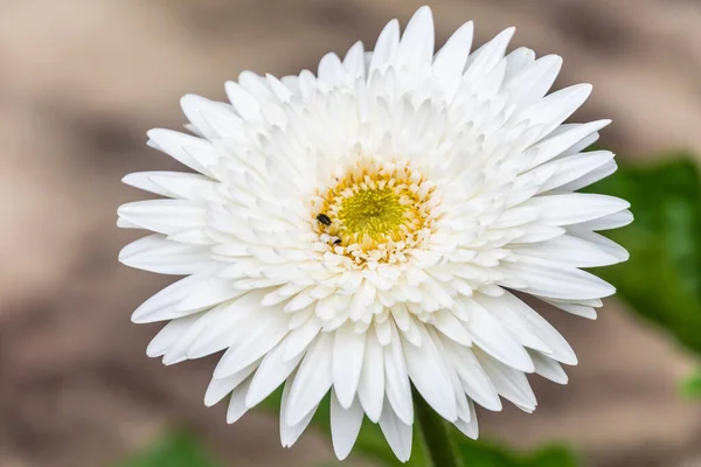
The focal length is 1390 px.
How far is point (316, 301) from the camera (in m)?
0.263
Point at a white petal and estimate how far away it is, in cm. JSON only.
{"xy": [556, 280], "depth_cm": 25.3}
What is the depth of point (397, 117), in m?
0.276
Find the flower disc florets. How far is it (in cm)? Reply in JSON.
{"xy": [375, 211], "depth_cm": 29.4}
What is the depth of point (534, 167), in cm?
26.6
